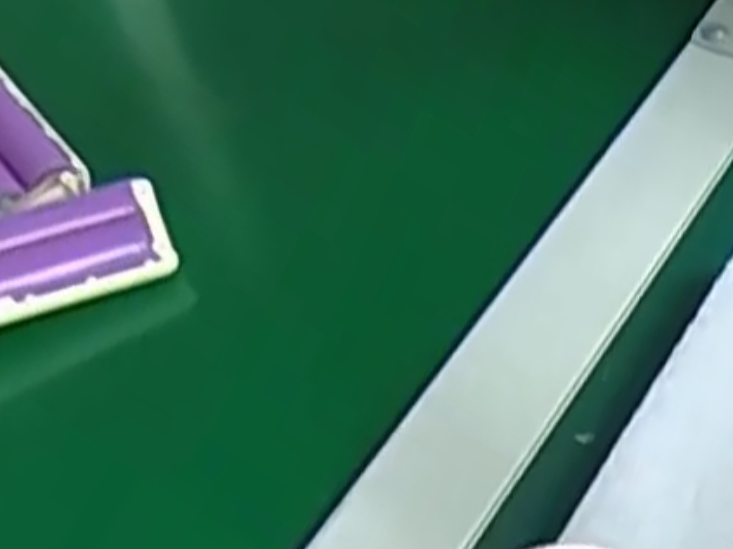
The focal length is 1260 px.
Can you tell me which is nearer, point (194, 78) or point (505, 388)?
point (505, 388)

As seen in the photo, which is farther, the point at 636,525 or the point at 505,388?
the point at 505,388

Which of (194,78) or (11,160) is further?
(194,78)

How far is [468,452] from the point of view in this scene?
37.6cm

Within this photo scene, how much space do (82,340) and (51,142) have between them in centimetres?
7.5

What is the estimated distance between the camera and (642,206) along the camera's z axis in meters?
0.423

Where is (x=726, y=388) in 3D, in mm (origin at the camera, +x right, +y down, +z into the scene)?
(105, 33, 361)

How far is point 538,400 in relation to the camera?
0.385 metres

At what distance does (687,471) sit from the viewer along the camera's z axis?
348 millimetres

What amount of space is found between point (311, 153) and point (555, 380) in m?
0.456

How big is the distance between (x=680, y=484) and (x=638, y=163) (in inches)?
5.23

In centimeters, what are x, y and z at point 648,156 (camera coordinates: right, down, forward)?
(10.0, -4.2, 43.8)

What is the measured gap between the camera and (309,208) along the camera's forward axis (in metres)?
0.843

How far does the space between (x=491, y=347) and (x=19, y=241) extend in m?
0.164

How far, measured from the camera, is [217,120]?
0.826 meters

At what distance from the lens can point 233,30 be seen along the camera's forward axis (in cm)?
78.8

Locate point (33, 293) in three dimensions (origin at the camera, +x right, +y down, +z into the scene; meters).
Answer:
(-0.110, 0.006, 0.426)

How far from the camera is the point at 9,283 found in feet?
1.394

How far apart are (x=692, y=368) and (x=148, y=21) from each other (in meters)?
0.508

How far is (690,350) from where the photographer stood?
373 millimetres

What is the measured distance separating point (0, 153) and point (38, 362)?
0.079 meters

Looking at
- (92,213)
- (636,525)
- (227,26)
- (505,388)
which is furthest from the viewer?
(227,26)

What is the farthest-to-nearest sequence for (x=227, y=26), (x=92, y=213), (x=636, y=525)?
1. (x=227, y=26)
2. (x=92, y=213)
3. (x=636, y=525)
